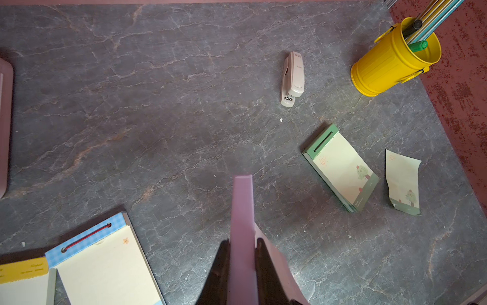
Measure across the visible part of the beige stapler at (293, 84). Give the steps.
Actual span ≈ 10.6 cm
Endpoints: (291, 106), (296, 52)
Apparent span = √((296 − 291)² + (106 − 52)²) = 54 px
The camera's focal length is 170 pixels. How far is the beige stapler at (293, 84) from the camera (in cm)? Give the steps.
Distance from the camera = focal length × actual span / apparent span = 170 × 10.6 / 54 = 33.4 cm
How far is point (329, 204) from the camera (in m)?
0.333
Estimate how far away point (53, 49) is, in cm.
28.8
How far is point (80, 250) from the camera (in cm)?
22.1
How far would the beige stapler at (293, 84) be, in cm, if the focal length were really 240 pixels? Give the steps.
Distance from the camera = focal length × actual span / apparent span = 240 × 10.6 / 54 = 47.1 cm
